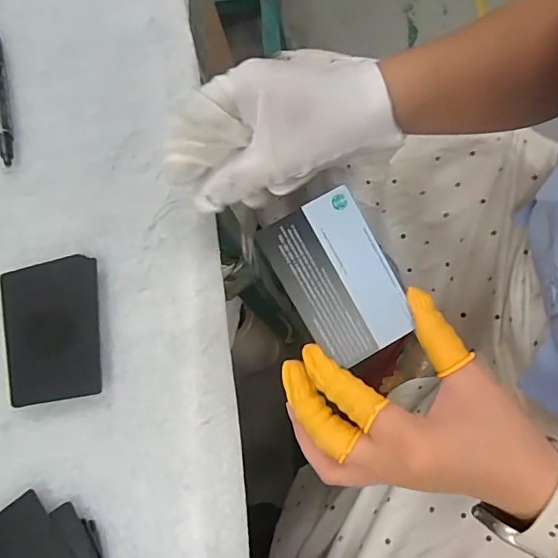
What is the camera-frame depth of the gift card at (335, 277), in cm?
25.3
